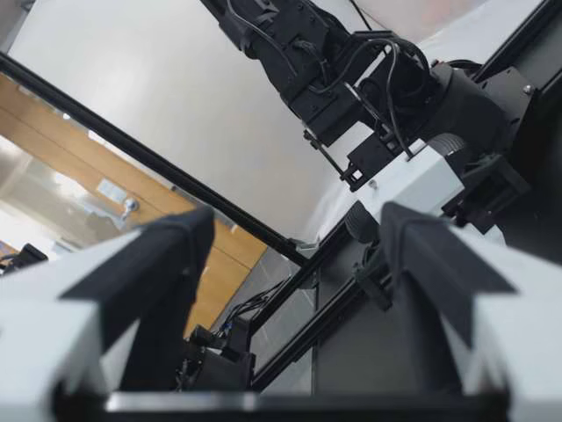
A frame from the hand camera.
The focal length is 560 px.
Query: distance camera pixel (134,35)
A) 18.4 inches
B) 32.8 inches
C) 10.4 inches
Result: B
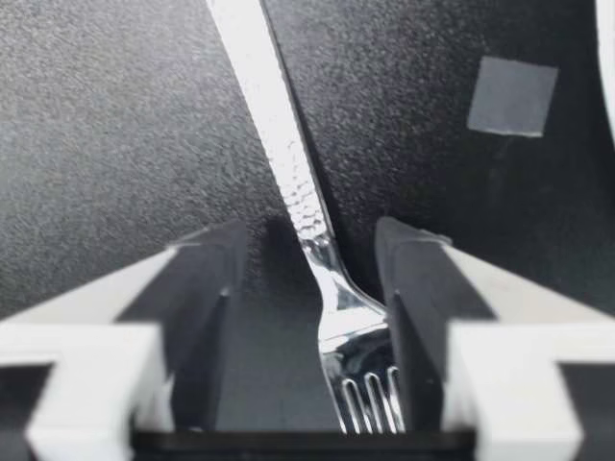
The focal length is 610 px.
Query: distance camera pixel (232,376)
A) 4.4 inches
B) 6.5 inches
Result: B
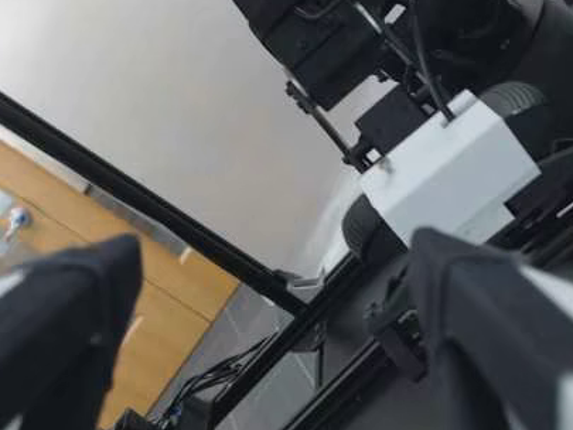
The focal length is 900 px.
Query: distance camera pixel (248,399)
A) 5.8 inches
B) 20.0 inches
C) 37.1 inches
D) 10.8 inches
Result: C
